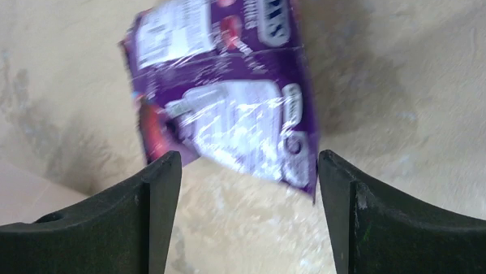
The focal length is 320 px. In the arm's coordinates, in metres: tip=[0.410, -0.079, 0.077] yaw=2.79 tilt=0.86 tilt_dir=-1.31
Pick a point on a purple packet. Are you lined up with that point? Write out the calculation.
Purple packet: pixel (215, 56)
Spot straight below the gripper: (280, 141)
Error right in the picture ≈ -0.040 m
Error up in the picture ≈ 0.045 m
Picture right, in the arm's axes = (cos(yaw), sin(yaw)) = (cos(2.79), sin(2.79)) = (-0.939, 0.344)
Picture up, in the arm's axes = (-sin(yaw), cos(yaw)) = (-0.344, -0.939)
Move = error right * picture right + error up * picture up = -0.040 * (-0.939, 0.344) + 0.045 * (-0.344, -0.939) = (0.022, -0.056) m
New position = tip + move = (0.410, -0.079) + (0.022, -0.056) = (0.432, -0.135) m
Distance to move = sqrt(0.022^2 + (-0.056)^2) = 0.060 m
Lined up (within 0.02 m)? 0.060 >= 0.02, so no
